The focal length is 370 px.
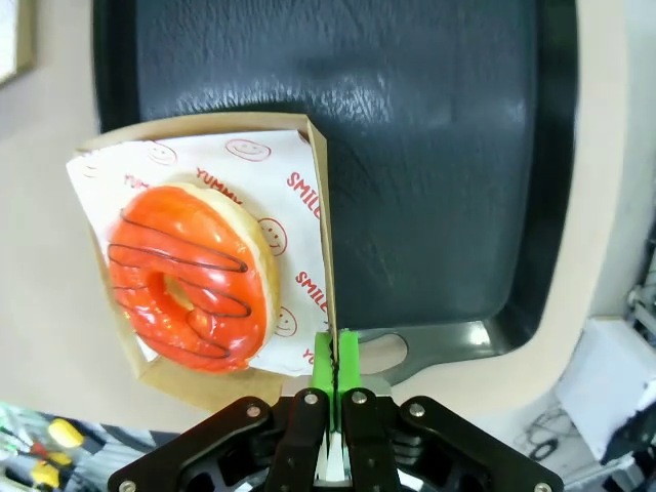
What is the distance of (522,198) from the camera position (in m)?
0.23

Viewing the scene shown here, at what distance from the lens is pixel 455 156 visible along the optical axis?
21.8 centimetres

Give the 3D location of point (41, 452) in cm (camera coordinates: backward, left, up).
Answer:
(-52.3, 59.9, -41.2)

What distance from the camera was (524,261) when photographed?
0.813ft

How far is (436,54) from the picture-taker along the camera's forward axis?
19.1cm

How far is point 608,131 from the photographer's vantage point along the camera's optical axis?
21.7 cm

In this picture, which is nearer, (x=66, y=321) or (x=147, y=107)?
(x=147, y=107)

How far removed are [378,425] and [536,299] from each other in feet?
0.69

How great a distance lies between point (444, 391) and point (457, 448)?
0.25 metres

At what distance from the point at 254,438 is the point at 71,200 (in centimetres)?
22.5

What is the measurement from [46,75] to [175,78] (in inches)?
4.21

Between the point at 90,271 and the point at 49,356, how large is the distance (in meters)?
0.13

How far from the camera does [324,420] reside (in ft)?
0.30

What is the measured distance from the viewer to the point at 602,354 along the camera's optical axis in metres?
1.31

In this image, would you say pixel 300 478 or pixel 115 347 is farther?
pixel 115 347

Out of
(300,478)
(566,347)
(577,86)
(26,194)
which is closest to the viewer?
(300,478)

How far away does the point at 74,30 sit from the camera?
171mm

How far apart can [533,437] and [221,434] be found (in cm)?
234.0

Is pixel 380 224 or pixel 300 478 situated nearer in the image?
pixel 300 478

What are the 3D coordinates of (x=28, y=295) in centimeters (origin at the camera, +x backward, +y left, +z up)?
(-24.9, 26.4, -3.6)

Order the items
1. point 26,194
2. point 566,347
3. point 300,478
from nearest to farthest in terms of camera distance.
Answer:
point 300,478
point 26,194
point 566,347

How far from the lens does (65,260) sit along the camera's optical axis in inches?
9.34

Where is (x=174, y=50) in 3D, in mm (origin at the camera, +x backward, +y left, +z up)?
(-181, 90, 119)
